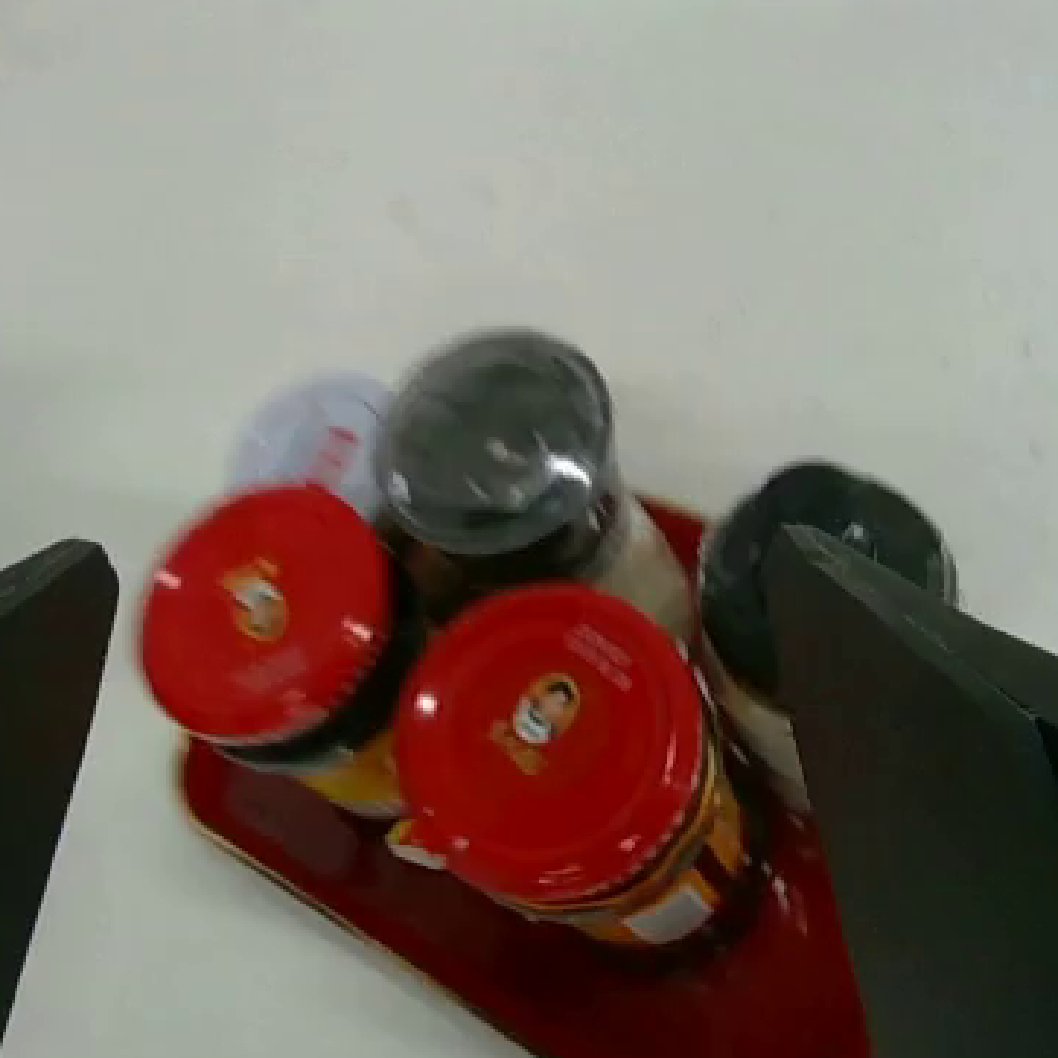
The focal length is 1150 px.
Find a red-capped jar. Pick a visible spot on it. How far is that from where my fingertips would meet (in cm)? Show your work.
Where the fingertips would meet: pixel (435, 561), depth ≈ 14.9 cm
Red-capped jar: pixel (569, 794), depth ≈ 22.8 cm
Forward = object depth - fingertip depth = 22.8 - 14.9 = 7.9 cm
Right of the fingertips ≈ 2.4 cm
Down from the fingertips ≈ 5.7 cm
Distance = sqrt(forward^2 + right^2 + down^2) = sqrt(7.9^2 + 2.4^2 + 5.7^2) = 10.0 cm
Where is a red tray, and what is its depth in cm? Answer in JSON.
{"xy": [750, 1015], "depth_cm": 31.6}
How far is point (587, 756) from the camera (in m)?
0.231
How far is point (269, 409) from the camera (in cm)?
36.1
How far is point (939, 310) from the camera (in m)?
0.418
